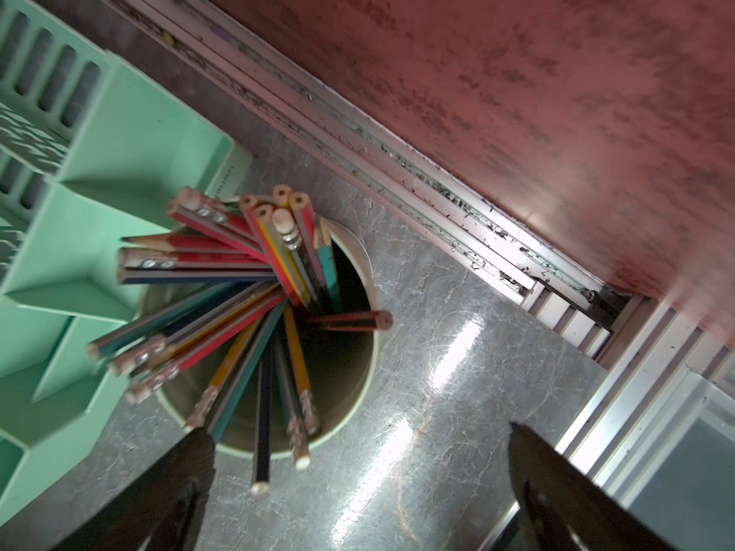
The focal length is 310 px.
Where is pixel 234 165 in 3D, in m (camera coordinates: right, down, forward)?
(-0.107, -0.083, 0.243)

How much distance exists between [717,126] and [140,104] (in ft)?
0.961

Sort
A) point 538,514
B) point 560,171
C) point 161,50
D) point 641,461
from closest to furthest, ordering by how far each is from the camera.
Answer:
point 538,514, point 560,171, point 161,50, point 641,461

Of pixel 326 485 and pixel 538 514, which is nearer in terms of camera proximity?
pixel 538 514

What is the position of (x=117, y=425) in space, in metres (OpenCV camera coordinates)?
(-0.245, 0.137, 0.294)

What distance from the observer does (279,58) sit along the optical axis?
11.95 inches

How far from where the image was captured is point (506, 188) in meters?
0.274

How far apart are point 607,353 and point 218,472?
0.392 meters

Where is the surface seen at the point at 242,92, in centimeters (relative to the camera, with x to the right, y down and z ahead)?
(-11.9, -16.2, 28.6)

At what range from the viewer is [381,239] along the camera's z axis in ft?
0.924

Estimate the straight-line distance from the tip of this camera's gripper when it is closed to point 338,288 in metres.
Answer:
0.066

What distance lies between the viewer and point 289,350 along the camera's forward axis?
0.150 meters

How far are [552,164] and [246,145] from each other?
24.0 centimetres

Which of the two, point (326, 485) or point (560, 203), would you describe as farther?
point (326, 485)

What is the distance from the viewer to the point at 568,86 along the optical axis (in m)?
0.135

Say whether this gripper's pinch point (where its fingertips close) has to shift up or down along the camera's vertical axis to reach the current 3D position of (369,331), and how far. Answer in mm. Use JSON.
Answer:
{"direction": "up", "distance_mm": 29}

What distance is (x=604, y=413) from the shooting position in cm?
29.9

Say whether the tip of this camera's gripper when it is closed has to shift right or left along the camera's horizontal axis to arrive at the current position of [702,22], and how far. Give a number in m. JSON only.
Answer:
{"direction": "right", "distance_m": 0.096}

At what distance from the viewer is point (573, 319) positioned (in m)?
0.309

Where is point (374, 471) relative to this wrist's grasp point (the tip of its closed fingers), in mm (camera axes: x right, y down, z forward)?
(9, 128, 206)

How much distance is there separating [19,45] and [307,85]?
9.95 inches

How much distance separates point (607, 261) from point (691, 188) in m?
0.154

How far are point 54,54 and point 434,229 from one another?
0.373 meters

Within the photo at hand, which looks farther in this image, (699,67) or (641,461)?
(641,461)

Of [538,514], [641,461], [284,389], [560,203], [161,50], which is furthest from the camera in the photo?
[641,461]

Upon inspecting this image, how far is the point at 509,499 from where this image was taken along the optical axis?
1.003ft

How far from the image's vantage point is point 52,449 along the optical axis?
230mm
